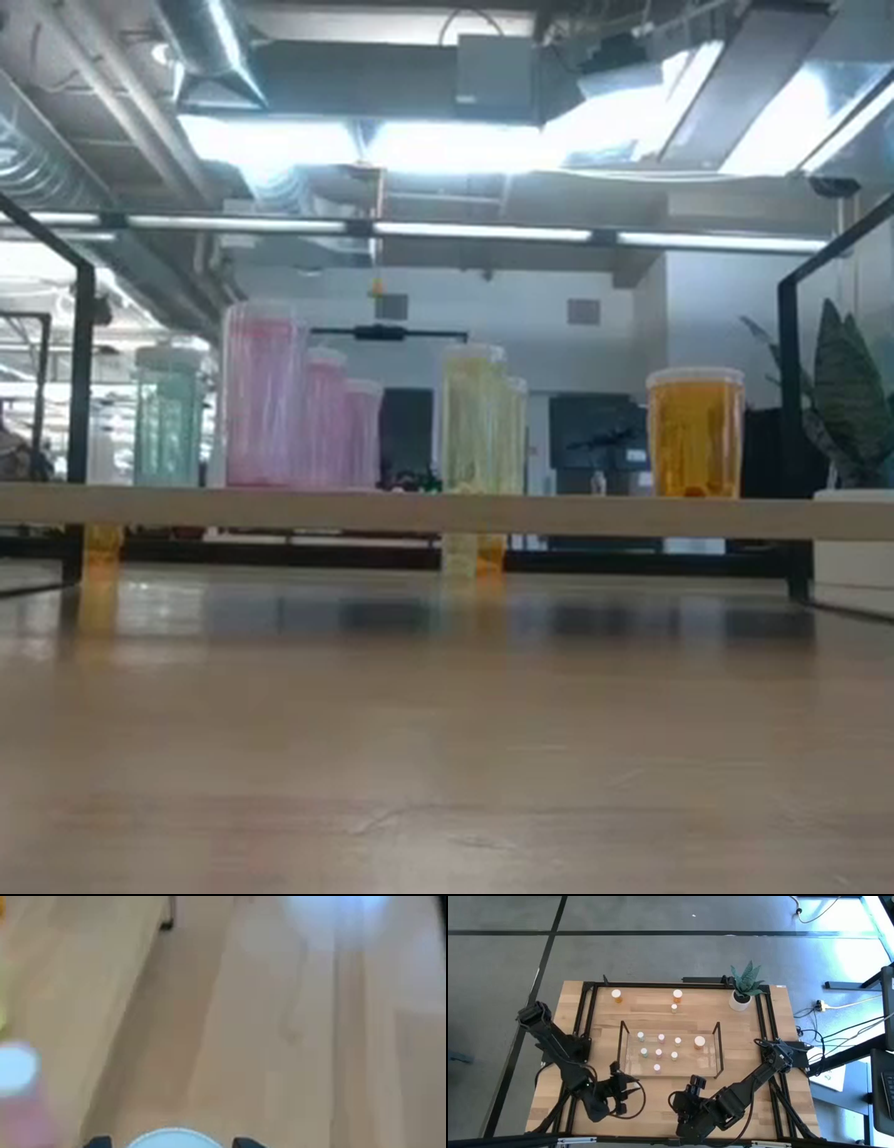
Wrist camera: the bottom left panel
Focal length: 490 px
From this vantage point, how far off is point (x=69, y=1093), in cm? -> 26.0
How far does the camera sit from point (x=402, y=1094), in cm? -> 35.4
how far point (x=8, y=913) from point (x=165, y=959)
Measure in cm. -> 13.2
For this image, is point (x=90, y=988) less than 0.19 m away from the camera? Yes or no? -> no
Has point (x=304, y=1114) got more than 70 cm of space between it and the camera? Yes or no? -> no
